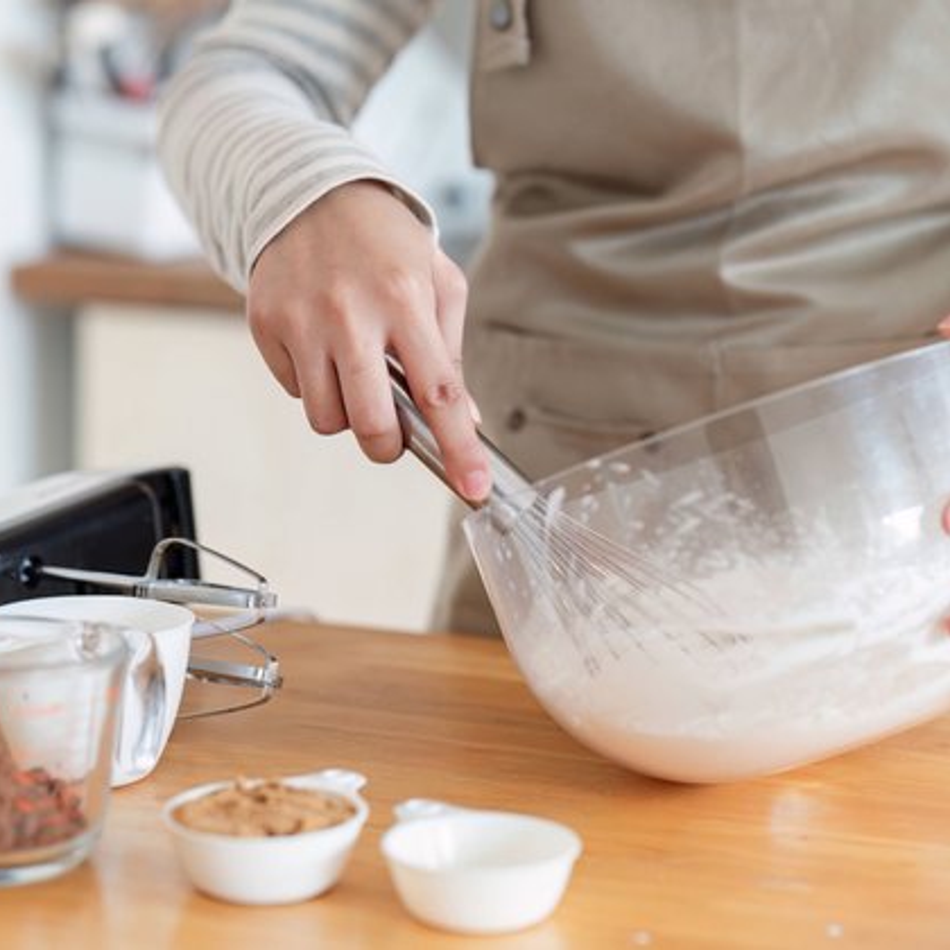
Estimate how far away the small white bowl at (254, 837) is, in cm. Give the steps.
Edge pixels: (168, 831), (369, 808)
Actual span ≈ 7.2 cm
Apparent span = √((369 - 168)² + (831 - 808)²) = 202 px
Focal length ≈ 2090 px
Distance = focal length · actual span / apparent span = 2090 · 7.2 / 202 = 74.5 cm
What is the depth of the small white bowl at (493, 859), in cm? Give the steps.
Edge pixels: (379, 845), (573, 875)
Actual span ≈ 6.9 cm
Apparent span = √((573 - 379)² + (875 - 845)²) = 196 px
Distance = focal length · actual span / apparent span = 2090 · 6.9 / 196 = 73.6 cm
